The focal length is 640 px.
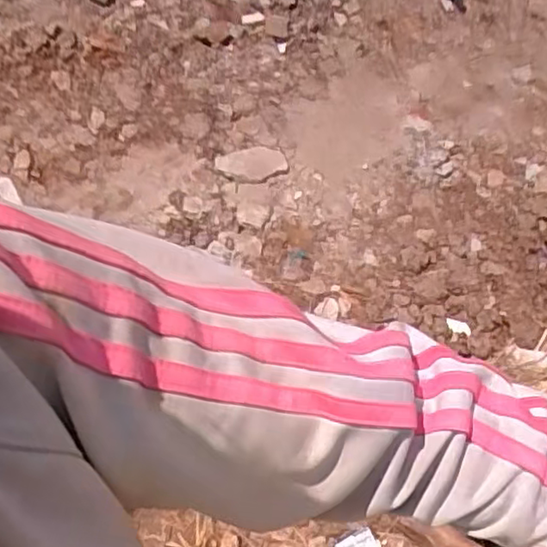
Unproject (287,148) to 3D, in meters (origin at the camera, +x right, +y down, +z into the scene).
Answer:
(0.051, -0.383, 2.080)

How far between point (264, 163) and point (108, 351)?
1.819 metres

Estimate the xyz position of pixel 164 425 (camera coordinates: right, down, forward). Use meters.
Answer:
(-0.040, 0.057, 0.239)

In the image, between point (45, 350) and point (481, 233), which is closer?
point (45, 350)

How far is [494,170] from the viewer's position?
7.436ft

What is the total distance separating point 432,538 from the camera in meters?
1.244

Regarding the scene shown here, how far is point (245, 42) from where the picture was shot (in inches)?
86.84

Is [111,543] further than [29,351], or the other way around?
[111,543]

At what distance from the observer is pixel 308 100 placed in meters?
2.222

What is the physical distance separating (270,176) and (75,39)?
734 millimetres

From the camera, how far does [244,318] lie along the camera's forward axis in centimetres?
27.6

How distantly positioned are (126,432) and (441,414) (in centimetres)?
15.8

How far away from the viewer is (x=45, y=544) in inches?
7.89

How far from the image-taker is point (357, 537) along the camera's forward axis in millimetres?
1343

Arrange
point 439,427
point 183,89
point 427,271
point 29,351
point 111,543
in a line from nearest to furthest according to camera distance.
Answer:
point 29,351
point 111,543
point 439,427
point 427,271
point 183,89

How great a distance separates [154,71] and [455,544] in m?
1.614

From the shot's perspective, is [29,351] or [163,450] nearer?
[29,351]

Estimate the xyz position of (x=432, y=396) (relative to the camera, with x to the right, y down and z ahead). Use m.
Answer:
(0.082, 0.063, 0.318)

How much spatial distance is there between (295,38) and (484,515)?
2.208m

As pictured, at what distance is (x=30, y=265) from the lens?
0.211 m

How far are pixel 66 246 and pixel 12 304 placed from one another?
41mm

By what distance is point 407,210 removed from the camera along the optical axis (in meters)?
2.057

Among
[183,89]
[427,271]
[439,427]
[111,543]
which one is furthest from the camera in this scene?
[183,89]
